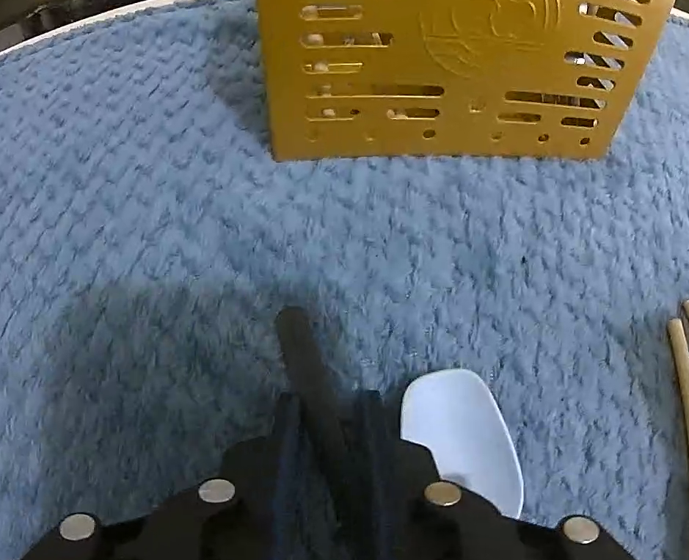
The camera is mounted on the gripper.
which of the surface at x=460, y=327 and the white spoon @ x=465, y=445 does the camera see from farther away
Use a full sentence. Between the white spoon @ x=465, y=445 and the surface at x=460, y=327, the one that lies farther from the camera is the surface at x=460, y=327.
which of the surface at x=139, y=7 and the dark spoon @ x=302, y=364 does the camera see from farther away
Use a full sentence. Between the dark spoon @ x=302, y=364 and the surface at x=139, y=7, the one that lies farther from the camera is the surface at x=139, y=7.
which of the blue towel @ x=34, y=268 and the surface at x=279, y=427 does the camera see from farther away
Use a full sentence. Between the surface at x=279, y=427 and the blue towel @ x=34, y=268, the one that lies farther from the camera is the blue towel @ x=34, y=268.
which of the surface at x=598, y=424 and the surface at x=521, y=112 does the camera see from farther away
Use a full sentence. Between the surface at x=521, y=112 and the surface at x=598, y=424, the one that lies farther from the camera is the surface at x=521, y=112.
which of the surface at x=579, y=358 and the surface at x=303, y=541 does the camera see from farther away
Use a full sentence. Between the surface at x=303, y=541 and the surface at x=579, y=358, the one that lies farther from the camera is the surface at x=579, y=358.
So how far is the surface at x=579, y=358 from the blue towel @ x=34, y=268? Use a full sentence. The distance from the surface at x=579, y=358 to the blue towel @ x=34, y=268 is 19.7 cm.
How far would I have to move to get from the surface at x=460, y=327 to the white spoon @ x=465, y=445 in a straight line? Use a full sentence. Measured point to point, the surface at x=460, y=327 and the white spoon @ x=465, y=445 are 3.9 cm apart.
